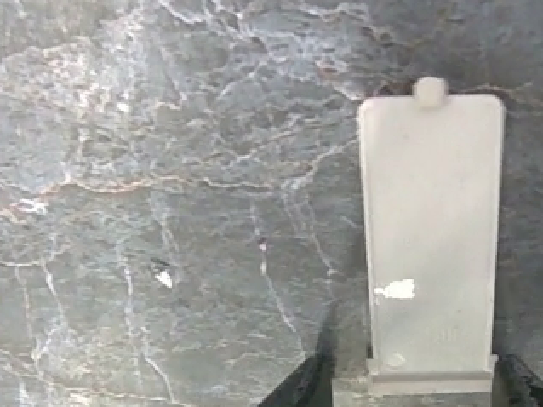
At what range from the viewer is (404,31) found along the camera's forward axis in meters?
0.117

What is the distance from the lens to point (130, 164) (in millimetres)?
135

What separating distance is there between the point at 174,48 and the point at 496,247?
0.065 metres

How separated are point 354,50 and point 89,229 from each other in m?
0.059

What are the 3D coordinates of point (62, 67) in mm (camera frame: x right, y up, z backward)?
(-32, 21, -128)

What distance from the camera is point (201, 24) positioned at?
0.121 meters

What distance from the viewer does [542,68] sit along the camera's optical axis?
0.115 metres

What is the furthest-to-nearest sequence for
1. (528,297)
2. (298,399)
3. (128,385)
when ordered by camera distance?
(128,385) → (528,297) → (298,399)

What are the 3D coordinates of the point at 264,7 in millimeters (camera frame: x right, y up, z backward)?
(0, 30, -119)

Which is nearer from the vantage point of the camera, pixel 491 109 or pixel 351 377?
pixel 491 109

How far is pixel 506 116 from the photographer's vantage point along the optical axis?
12.0 centimetres

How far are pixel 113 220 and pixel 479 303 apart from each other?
6.9 cm

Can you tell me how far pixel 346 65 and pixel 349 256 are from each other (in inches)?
1.40

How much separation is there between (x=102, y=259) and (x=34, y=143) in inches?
0.94

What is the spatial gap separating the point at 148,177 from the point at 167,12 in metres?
0.029

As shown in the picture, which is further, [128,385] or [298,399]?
[128,385]

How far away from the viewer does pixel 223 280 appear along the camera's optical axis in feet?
0.470

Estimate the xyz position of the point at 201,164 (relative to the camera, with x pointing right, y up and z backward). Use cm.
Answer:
(-1.1, 0.6, -13.3)

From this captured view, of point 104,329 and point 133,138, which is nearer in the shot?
point 133,138

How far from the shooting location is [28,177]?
5.46 inches

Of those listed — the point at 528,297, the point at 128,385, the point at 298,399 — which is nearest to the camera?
the point at 298,399

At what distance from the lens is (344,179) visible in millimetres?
130

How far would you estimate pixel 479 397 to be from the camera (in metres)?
0.149
